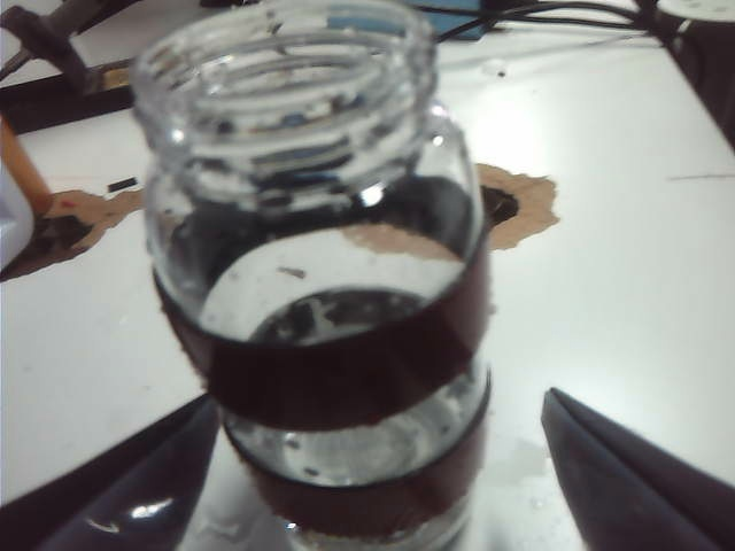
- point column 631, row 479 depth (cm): 8.1
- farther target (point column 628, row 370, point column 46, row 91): point column 46, row 91
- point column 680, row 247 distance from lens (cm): 22.1
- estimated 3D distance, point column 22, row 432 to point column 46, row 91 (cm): 30.1
